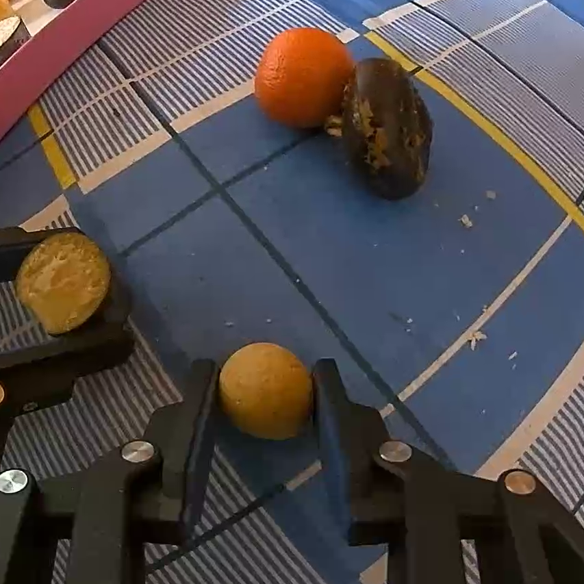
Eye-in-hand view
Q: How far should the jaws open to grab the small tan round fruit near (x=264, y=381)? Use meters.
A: About 0.025 meters, judging by the image.
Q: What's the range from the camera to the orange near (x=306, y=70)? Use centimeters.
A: The camera is 13.6 centimeters from the orange near (x=306, y=70).
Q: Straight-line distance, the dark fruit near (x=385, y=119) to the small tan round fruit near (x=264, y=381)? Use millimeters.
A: 82 millimeters or so.
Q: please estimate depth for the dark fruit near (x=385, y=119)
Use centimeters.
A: I'd say 11.7 centimeters.
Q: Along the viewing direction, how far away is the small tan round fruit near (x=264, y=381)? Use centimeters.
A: Roughly 10.5 centimeters from the viewpoint.
